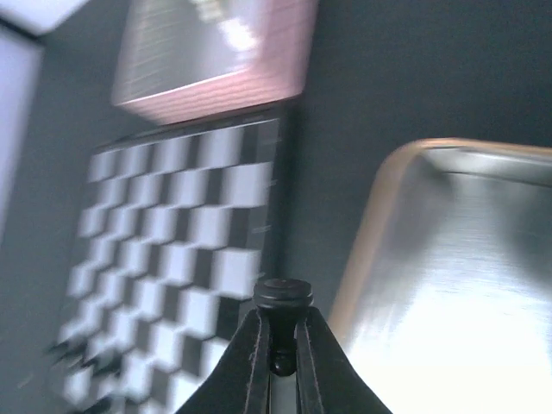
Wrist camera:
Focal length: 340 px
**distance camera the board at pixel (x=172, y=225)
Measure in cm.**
About 28.8 cm

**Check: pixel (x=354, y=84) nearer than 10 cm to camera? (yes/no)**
No

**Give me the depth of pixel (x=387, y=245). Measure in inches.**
About 7.6 in

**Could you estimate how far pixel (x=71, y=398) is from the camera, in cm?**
About 33.5 cm

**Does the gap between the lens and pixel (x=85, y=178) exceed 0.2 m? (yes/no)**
Yes

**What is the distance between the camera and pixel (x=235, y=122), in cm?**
About 26.6 cm

